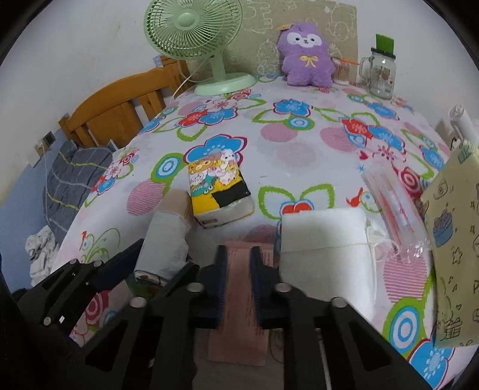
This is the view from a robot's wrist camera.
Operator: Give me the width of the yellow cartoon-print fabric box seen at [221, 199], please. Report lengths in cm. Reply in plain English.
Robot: Roughly 4.9 cm.
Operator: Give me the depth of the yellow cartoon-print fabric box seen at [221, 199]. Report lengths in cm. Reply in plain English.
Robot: I'd estimate 15.3 cm.
